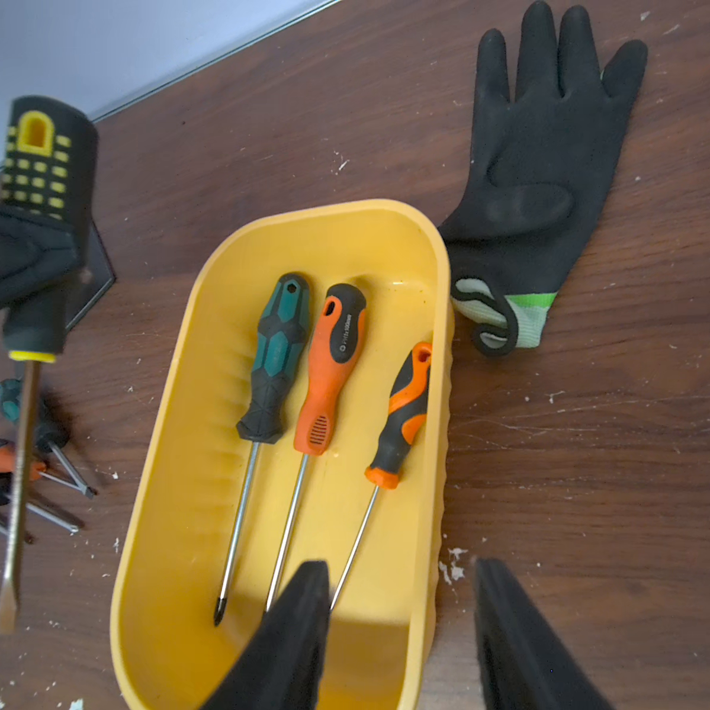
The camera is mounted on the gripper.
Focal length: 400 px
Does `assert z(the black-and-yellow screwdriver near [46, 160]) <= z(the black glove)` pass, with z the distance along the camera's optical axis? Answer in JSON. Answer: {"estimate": "yes"}
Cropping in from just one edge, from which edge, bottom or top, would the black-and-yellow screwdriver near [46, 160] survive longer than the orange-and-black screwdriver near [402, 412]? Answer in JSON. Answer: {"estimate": "bottom"}
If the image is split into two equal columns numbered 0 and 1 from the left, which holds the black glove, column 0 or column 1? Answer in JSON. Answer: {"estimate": "column 1"}
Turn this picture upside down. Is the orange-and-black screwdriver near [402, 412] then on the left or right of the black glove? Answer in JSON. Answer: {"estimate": "right"}
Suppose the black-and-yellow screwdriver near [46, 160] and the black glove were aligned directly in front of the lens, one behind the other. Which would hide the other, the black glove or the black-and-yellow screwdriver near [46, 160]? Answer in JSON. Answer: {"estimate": "the black-and-yellow screwdriver"}
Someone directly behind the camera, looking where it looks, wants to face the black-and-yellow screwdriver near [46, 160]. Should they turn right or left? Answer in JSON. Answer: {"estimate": "left"}
